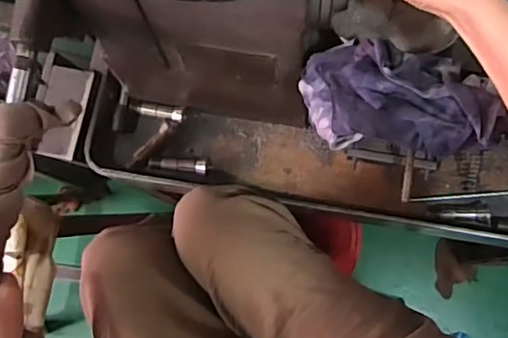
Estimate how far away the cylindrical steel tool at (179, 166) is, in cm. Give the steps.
Opposite edges: (147, 165), (210, 167)
True size across the line of sight: about 7.8 cm
Size in pixels = sqrt((210 - 147)^2 + (167 - 165)^2) = 63 px
Focal length: about 530 px
Depth = focal length * true size / size in pixels = 530 * 7.8 / 63 = 65.6 cm
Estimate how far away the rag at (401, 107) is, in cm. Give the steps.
Opposite edges: (299, 87), (503, 111)
True size across the line of sight: about 17.7 cm
Size in pixels = sqrt((503 - 299)^2 + (111 - 87)^2) = 205 px
Depth = focal length * true size / size in pixels = 530 * 17.7 / 205 = 45.8 cm
